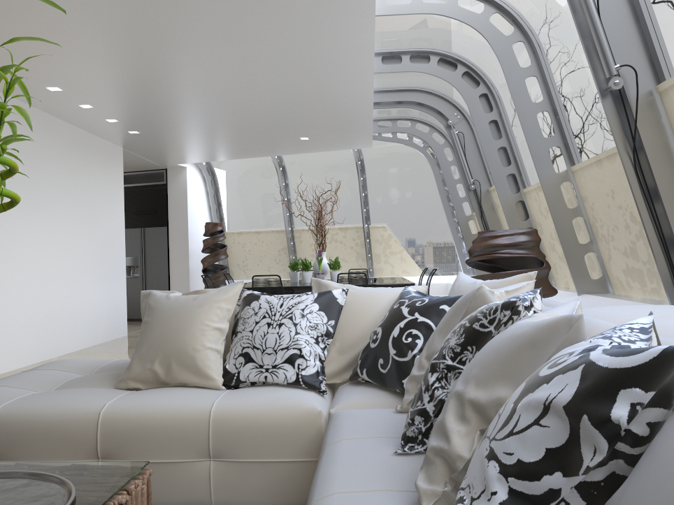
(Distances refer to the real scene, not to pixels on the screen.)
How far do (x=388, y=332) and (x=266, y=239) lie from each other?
991 cm

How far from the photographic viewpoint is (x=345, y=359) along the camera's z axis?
290 cm

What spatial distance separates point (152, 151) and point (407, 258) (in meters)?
4.95

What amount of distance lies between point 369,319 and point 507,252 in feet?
5.09

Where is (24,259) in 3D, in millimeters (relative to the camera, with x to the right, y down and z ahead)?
(-3416, 77, 6729)

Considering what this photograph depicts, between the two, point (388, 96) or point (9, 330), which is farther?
point (388, 96)

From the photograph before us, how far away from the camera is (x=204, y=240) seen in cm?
1112

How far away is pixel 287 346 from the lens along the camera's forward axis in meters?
2.78

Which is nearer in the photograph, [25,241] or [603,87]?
[603,87]

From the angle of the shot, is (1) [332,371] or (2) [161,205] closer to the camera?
(1) [332,371]

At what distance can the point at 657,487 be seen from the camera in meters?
0.66

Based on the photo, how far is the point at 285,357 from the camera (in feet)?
9.05

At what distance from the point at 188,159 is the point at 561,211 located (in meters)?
7.41

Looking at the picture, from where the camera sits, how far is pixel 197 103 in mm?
7070

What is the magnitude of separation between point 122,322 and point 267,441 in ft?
24.7

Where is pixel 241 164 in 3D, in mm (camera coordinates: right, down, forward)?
(-1863, -1718, 12089)

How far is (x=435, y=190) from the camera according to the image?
37.1ft

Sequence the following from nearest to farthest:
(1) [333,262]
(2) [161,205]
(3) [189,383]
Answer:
1. (3) [189,383]
2. (1) [333,262]
3. (2) [161,205]

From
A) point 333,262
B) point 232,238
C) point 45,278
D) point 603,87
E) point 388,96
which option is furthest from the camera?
point 232,238

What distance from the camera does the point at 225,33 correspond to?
196 inches

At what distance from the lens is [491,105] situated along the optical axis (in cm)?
659

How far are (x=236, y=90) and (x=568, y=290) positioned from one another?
390 centimetres

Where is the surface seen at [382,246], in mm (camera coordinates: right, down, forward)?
(869, -119, 11795)
